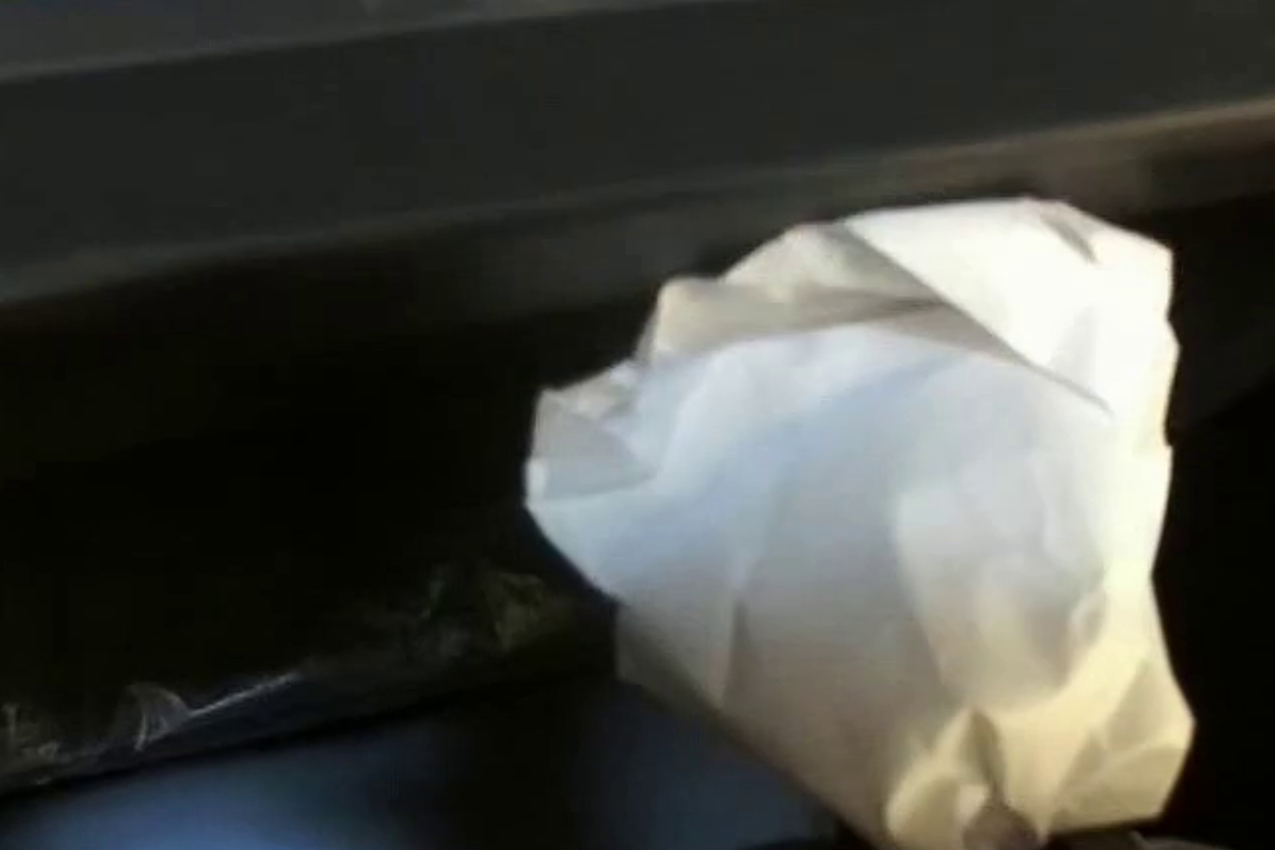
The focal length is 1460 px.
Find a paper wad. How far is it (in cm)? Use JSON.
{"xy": [883, 506], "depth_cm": 12.9}
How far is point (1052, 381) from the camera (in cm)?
13.0
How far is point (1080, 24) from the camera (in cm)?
13.1
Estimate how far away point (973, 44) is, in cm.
12.8
